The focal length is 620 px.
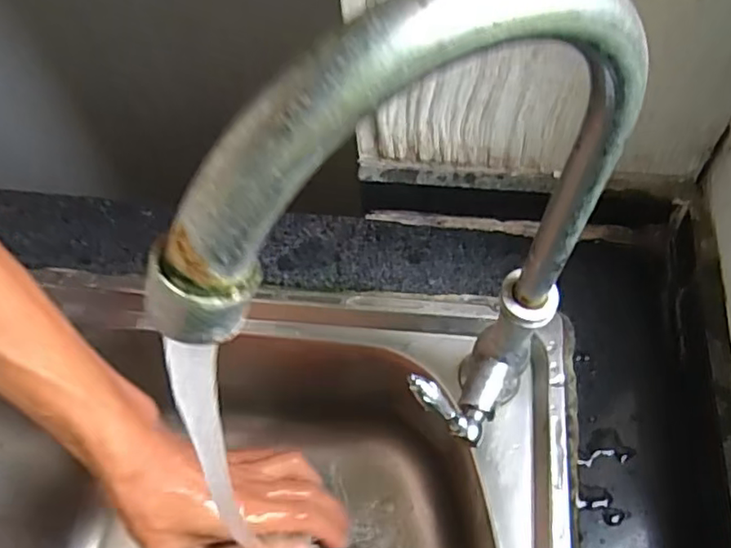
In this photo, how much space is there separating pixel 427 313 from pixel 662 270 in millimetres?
185

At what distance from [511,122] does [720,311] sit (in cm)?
18.7

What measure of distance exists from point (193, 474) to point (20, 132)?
0.560 meters

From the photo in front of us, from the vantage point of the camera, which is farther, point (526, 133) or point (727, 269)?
point (526, 133)

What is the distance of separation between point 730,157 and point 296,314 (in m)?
0.315

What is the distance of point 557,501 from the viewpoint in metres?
0.357

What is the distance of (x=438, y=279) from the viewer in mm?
459

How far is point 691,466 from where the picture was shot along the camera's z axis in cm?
36.2

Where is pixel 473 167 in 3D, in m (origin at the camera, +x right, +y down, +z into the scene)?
(0.080, -0.077, 0.450)

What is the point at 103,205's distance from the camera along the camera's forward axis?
0.511 metres

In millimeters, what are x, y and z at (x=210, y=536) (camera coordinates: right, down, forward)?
(-103, 181, 444)

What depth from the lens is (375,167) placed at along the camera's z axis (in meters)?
0.461

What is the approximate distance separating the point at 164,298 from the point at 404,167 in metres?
0.324

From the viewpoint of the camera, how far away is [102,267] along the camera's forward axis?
0.490 m

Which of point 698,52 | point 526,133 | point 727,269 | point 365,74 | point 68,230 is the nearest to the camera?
point 365,74

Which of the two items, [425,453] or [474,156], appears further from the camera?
[425,453]

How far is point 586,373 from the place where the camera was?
0.409m

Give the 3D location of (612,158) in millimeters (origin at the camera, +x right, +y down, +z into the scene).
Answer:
(90, -42, 217)

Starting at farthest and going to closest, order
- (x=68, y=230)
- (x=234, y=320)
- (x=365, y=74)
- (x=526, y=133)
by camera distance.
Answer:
(x=68, y=230), (x=526, y=133), (x=234, y=320), (x=365, y=74)

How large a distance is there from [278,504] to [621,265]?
0.313 meters

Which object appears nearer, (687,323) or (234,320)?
(234,320)

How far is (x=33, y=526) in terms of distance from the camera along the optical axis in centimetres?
58.9

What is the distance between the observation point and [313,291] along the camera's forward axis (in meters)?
0.454
